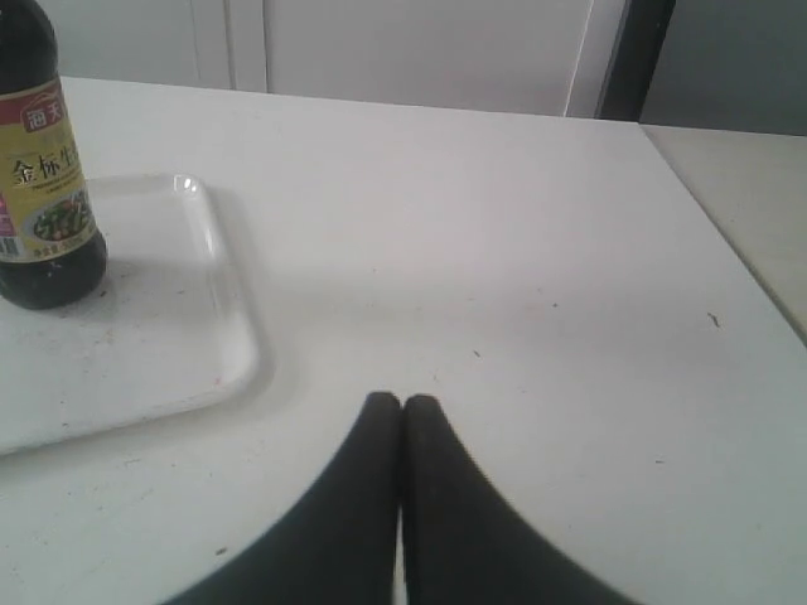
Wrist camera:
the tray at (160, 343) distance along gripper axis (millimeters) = 225
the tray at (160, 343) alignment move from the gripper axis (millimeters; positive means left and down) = (136, 90)
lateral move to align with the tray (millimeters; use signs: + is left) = 136
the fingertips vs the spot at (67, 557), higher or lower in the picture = higher
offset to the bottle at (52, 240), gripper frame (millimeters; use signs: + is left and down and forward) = (191, 31, 235)
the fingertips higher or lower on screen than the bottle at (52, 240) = lower
